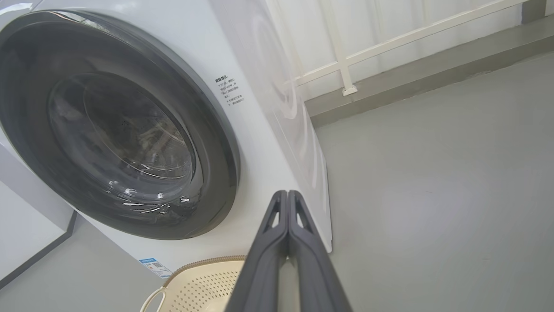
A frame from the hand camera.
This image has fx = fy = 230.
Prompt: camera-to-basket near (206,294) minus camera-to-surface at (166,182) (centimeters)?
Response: 8.1

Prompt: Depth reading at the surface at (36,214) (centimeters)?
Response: 138.9

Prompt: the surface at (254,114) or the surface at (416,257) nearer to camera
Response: surface at (254,114)

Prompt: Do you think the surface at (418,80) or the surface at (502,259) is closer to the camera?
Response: surface at (502,259)

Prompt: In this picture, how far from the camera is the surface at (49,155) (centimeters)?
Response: 48.8

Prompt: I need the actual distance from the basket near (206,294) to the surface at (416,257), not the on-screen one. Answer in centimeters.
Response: 54.8

